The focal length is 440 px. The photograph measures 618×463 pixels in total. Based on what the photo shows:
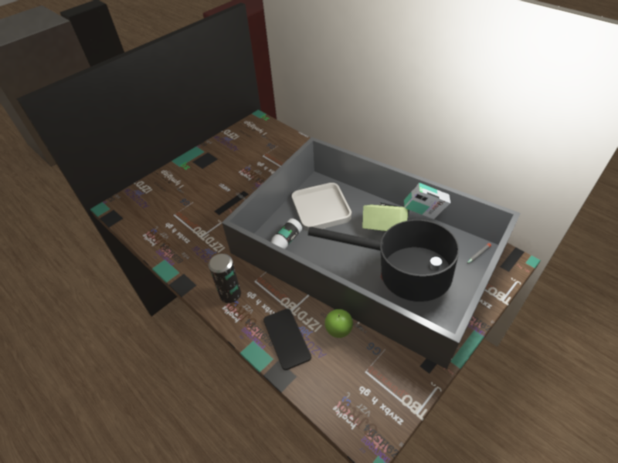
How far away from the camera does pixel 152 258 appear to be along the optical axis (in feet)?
3.80

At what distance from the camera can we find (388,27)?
44.59 inches

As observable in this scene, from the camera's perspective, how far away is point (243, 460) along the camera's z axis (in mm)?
1377

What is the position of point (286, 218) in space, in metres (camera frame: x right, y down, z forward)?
(-0.062, -0.036, 1.226)

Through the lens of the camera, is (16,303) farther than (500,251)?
Yes

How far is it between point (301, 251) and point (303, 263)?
175mm

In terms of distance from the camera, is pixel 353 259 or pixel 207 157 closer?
pixel 353 259

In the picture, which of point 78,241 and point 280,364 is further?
point 78,241

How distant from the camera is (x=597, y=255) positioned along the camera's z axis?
184.0cm

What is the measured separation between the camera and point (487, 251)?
1.12m

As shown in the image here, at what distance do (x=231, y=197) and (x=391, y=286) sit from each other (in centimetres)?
56.7

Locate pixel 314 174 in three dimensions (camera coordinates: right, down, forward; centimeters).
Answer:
(1.8, -17.8, 134.7)

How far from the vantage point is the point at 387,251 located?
105.2 cm

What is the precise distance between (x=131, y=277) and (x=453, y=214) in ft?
3.65

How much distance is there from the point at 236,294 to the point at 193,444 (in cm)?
69.3

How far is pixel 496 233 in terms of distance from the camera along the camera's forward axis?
1.11 m

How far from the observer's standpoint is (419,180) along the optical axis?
113.8cm

